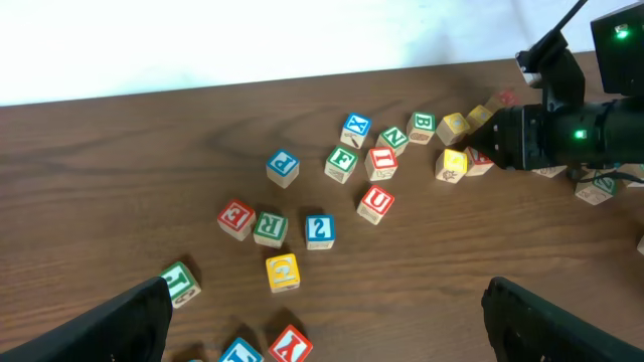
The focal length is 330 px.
Straight-line range from the fingertips to the red-edged block near (235, 219): 272 millimetres.
The horizontal offset in the image from the tool tip to the yellow block near (283, 270) is 41 millimetres left.
